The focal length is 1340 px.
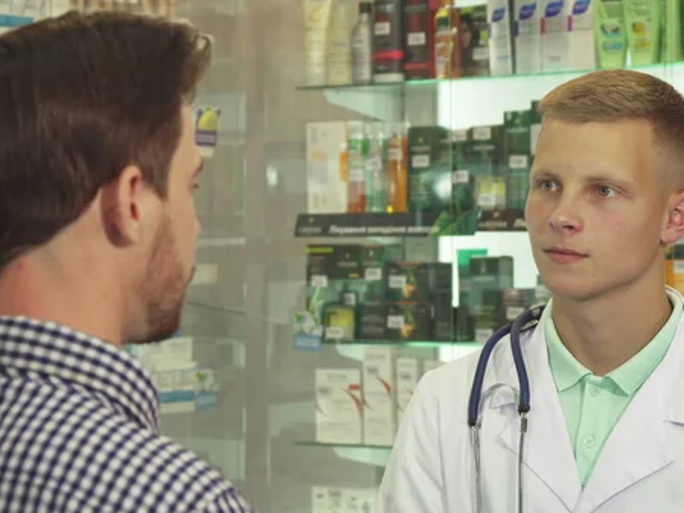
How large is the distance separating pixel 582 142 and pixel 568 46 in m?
2.28

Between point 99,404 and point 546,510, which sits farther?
point 546,510

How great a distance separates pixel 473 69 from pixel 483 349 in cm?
246

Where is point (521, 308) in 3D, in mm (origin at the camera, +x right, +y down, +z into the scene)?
(648, 187, 4819)

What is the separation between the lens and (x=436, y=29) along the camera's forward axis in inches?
195

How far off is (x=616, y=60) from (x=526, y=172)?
510mm

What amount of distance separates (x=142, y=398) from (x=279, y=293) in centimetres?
389

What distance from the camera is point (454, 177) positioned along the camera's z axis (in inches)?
194

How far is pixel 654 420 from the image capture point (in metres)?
2.46

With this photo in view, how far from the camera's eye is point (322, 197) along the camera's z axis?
200 inches

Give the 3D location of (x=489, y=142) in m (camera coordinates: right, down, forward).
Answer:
(0.54, -0.42, 4.88)

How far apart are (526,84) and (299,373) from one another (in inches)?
56.0

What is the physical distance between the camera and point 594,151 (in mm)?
2547

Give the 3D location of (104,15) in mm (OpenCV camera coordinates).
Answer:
(-249, -252, 1414)

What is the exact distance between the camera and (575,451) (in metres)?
2.50

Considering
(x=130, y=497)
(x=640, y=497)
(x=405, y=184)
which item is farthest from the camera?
(x=405, y=184)

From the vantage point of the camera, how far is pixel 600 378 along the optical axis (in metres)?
2.54

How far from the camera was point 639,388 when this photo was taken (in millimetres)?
2500

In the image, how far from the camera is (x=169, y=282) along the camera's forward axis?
1424mm

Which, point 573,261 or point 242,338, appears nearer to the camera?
point 573,261

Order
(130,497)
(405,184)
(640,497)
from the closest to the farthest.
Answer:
(130,497) → (640,497) → (405,184)

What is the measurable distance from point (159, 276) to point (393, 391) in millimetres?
3657
